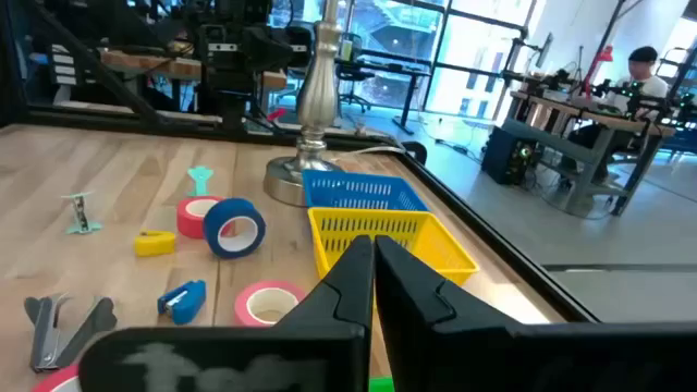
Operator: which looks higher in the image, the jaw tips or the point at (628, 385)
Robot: the jaw tips
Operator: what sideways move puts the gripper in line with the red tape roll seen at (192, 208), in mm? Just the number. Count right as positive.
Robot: -194
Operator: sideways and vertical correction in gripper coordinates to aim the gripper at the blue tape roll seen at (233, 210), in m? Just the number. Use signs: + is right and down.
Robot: -0.125, 0.084
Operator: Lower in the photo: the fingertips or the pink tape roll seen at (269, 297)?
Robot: the pink tape roll seen at (269, 297)
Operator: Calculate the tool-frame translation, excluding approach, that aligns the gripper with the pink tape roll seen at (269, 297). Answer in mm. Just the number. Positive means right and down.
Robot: -78, 137
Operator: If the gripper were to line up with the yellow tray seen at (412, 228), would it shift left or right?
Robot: right
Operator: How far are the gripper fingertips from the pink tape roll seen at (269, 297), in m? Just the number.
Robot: 0.226
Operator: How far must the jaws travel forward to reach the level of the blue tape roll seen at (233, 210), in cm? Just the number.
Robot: 23.3
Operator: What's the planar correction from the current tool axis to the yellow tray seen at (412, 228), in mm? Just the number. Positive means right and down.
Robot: 67, 131
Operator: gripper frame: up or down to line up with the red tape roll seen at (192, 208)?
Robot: down
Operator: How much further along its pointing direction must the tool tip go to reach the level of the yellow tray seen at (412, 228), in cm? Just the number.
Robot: 29.1
